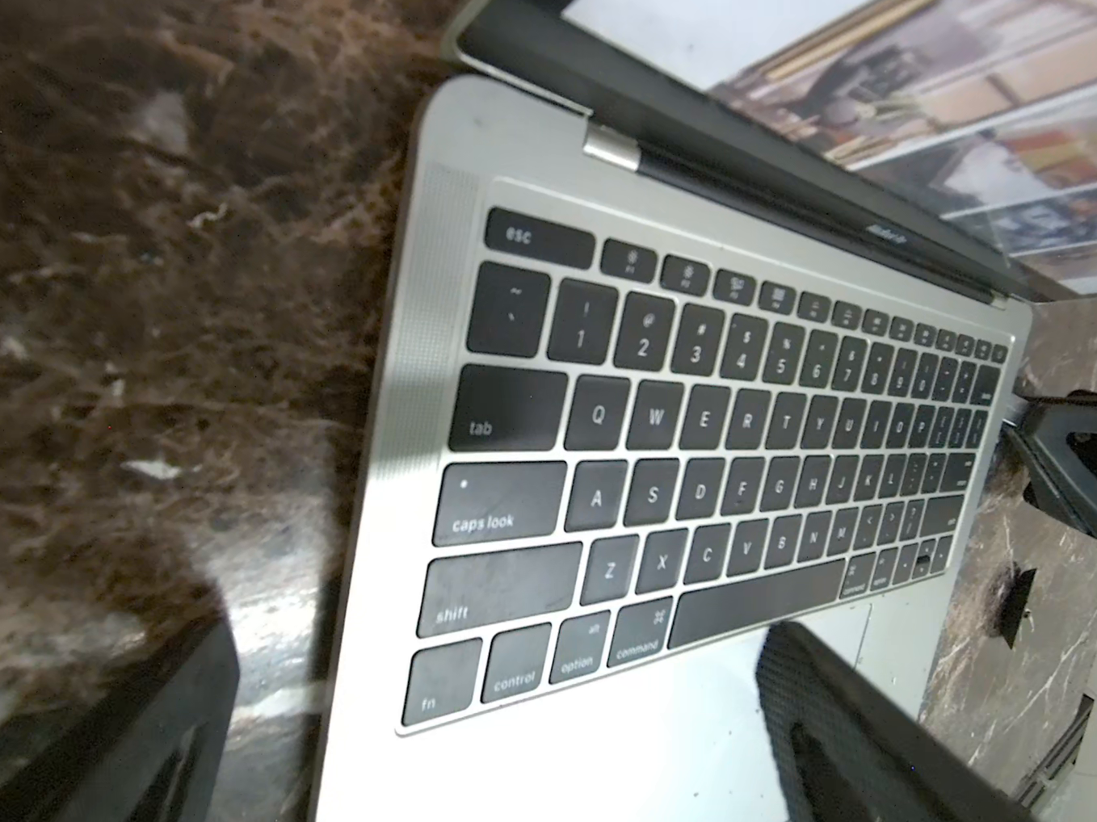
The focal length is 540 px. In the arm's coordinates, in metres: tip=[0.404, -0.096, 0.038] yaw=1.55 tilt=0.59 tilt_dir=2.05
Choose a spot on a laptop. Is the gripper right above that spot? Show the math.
Laptop: pixel (841, 107)
Spot straight below the gripper: (447, 591)
Gap right in the picture ≈ 0.065 m
Gap up in the picture ≈ 0.088 m
Picture right, in the arm's axes = (cos(yaw), sin(yaw)) = (cos(1.55), sin(1.55)) = (0.021, 1.000)
Picture up, in the arm's axes = (-sin(yaw), cos(yaw)) = (-1.000, 0.021)
Move = gap right * picture right + gap up * picture up = 0.065 * (0.021, 1.000) + 0.088 * (-1.000, 0.021) = (-0.087, 0.067) m
Target = tip + move = (0.404, -0.096) + (-0.087, 0.067) = (0.317, -0.029) m
Distance to move = sqrt((-0.087)^2 + 0.067^2) = 0.110 m
Lined up (within 0.02 m)? 0.110 >= 0.02, so no
